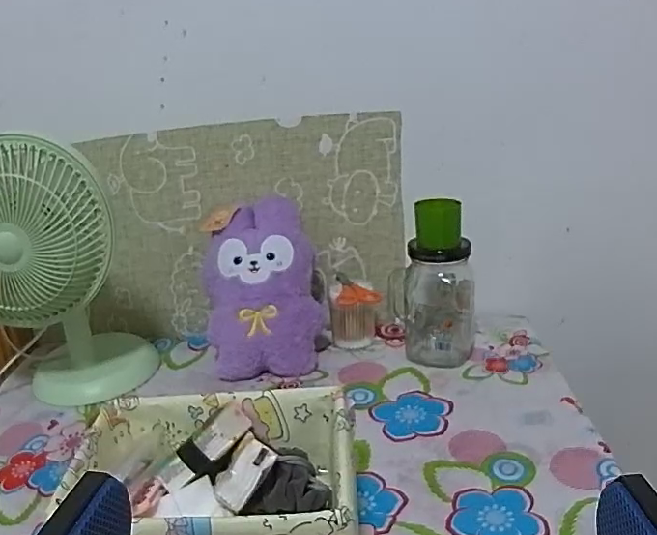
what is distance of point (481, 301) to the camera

80.1 centimeters or so.

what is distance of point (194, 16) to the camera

69.2 centimeters or so.

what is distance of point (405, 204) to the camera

76.5 centimeters or so.

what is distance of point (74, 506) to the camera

9.5 centimeters or so.

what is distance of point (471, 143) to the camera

73.7 centimeters or so.

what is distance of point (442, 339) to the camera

66.1 centimeters or so.

